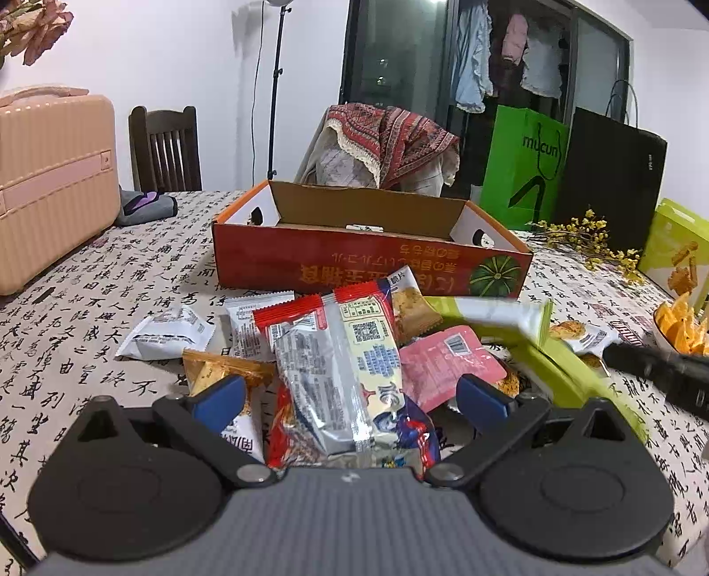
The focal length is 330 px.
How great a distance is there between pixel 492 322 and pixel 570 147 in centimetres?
64.0

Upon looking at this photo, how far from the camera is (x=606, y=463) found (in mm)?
49

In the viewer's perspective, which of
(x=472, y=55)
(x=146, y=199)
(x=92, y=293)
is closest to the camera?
(x=92, y=293)

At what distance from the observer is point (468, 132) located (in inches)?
119.87

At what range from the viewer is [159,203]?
21.89 inches

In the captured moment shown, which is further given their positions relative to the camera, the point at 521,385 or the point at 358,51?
the point at 358,51

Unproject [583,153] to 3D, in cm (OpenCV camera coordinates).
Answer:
(52.9, -32.3, 57.1)

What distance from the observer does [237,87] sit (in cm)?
153.3

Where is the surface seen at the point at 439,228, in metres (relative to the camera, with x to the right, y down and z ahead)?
(0.145, -0.111, 0.532)

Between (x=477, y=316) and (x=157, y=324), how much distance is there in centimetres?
26.0

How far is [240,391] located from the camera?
0.412 ft

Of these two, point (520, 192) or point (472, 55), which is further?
point (472, 55)

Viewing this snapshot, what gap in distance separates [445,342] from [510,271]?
147mm

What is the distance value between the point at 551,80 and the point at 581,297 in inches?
124.57

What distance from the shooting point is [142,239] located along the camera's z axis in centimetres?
43.3

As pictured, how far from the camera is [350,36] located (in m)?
1.563

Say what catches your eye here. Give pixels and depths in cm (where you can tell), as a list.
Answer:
- open red cardboard box [372,266]: 31.9 cm
- pink hard case [49,186]
- long green packet [559,368]: 19.8 cm
- pink packet [448,363]: 21.6 cm

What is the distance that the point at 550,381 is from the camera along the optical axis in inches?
7.84
